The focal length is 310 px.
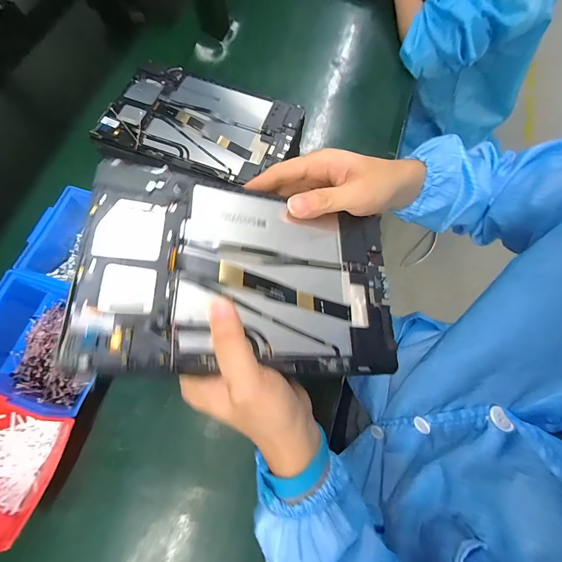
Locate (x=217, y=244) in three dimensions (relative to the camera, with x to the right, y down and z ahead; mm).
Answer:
(-47, -27, 232)

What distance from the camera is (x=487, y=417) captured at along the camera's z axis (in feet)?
0.88

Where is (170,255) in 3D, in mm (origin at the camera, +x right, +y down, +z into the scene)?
(-79, -18, 222)

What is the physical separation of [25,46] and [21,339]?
60.1cm

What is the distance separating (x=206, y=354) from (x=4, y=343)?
1.050 feet

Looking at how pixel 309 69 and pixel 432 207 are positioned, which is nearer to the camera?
pixel 432 207

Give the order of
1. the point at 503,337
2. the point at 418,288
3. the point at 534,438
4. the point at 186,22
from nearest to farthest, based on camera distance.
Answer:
1. the point at 534,438
2. the point at 503,337
3. the point at 186,22
4. the point at 418,288

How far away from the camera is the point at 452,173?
32.8 cm

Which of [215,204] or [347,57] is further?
[347,57]

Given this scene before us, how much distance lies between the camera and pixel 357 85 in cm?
56.0

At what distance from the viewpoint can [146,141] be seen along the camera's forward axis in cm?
38.9

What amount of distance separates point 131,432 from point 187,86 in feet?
1.47

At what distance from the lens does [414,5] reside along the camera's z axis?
1.883 ft

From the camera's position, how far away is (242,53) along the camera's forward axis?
0.57 meters

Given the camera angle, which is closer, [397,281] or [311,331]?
[311,331]

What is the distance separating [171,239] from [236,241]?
1.88 inches

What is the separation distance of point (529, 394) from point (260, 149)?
14.57 inches

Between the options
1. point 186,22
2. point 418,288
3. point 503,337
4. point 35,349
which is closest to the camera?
point 503,337

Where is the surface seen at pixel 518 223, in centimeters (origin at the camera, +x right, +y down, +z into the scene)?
(25.7, -6.2, 33.4)

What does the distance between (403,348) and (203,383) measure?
0.36 m

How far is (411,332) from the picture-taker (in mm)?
512

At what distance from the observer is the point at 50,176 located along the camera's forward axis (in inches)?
24.62

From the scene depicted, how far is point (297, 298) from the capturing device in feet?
0.81
